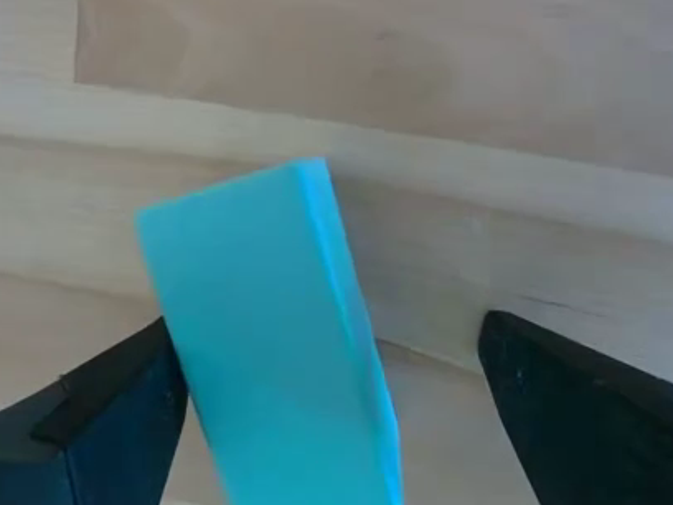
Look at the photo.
> What's the z-distance of pixel (609, 436) from the camera?
76 mm.
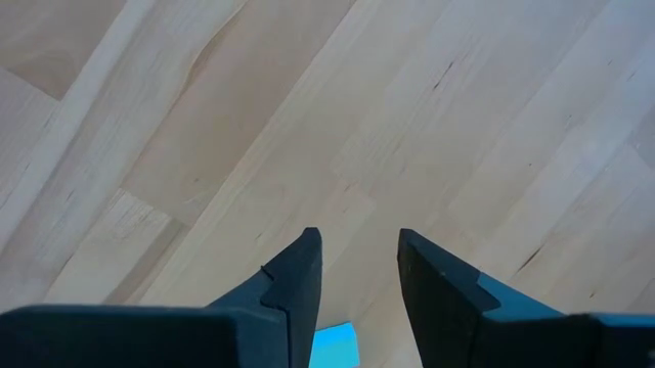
> What's the z-distance of pixel (453, 223) from the camera?
250 mm.
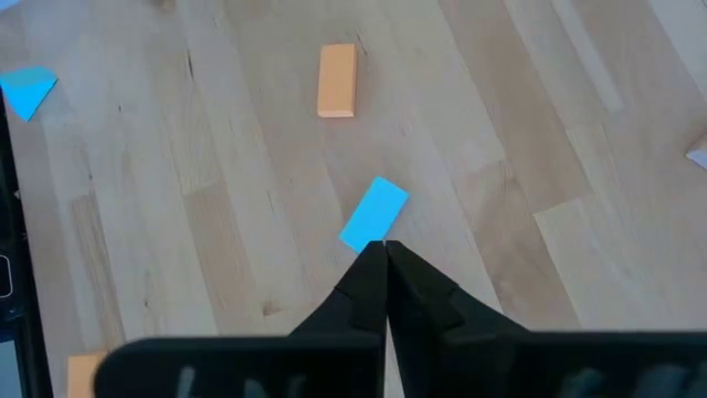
> What's the z-distance of pixel (487, 312) from the camera?
64 mm.
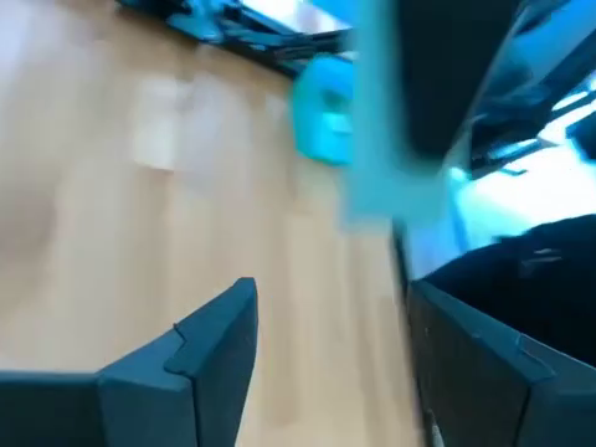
> What's the z-distance of pixel (3, 185) from the camera?
312 mm.
